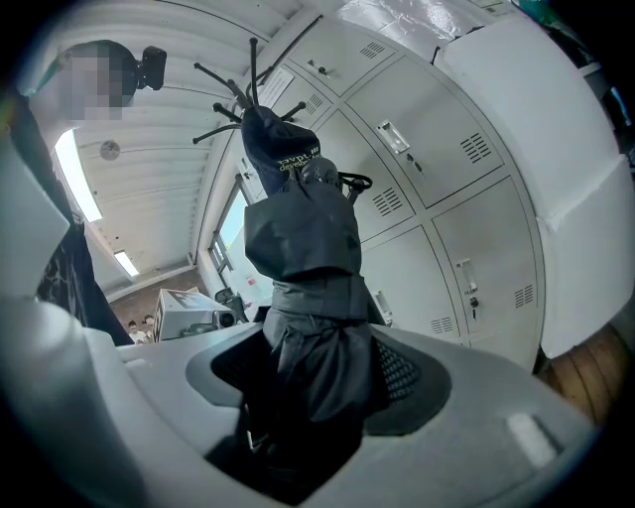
From the camera's viewpoint, is the spot at 436,196 closer in than the spot at 429,285? Answer in JSON.
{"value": true}

Under 80 inches from the camera, the spot at 263,302? Answer in JSON.
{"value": true}

Compare the depth of the spot at 353,293 and the spot at 191,248. Which is farther? Answer in JSON.
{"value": "spot at 191,248"}

depth from camera for the spot at 389,222
Report lengths in inches. A rough figure will do. Answer in JSON.
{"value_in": 16}

